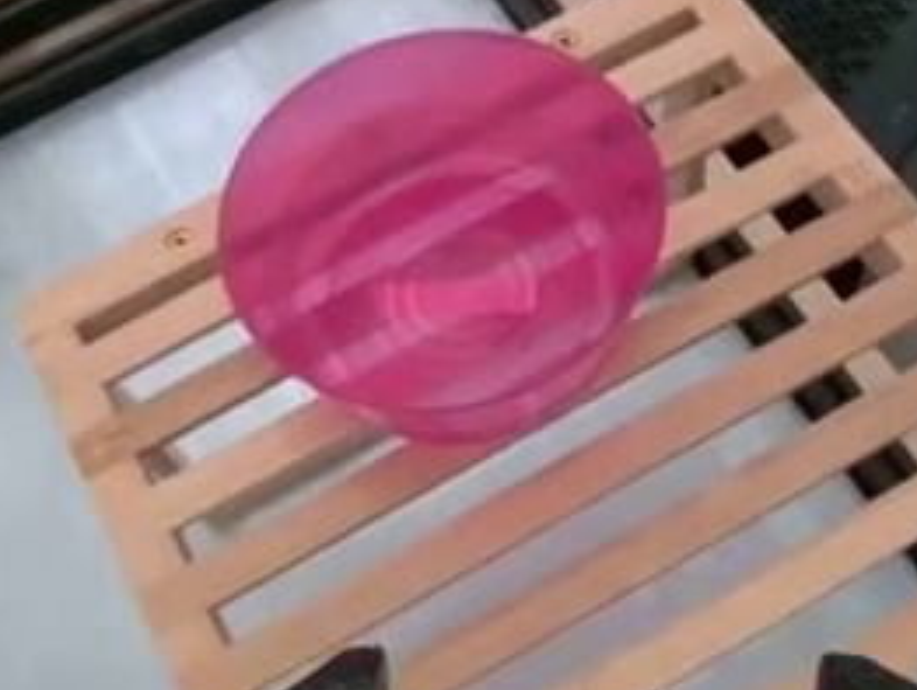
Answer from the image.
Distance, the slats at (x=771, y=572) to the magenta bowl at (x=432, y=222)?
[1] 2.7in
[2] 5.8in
2
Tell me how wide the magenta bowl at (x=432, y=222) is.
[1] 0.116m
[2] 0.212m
1
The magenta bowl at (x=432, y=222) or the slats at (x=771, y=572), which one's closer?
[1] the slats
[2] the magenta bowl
1
